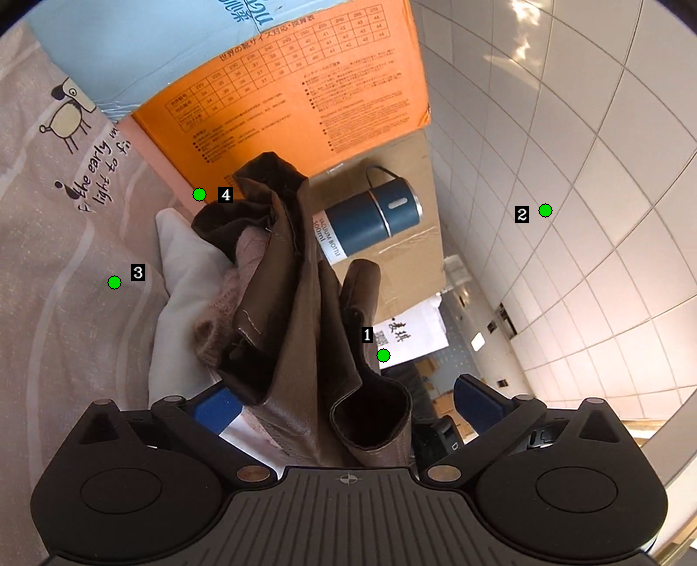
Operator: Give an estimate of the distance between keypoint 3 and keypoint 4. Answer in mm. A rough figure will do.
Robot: Close to 230 mm.
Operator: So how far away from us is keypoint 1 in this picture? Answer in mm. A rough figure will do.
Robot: Around 913 mm.
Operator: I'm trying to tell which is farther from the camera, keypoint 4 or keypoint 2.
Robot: That would be keypoint 2.
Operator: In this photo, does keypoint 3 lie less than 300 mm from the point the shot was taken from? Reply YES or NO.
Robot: YES
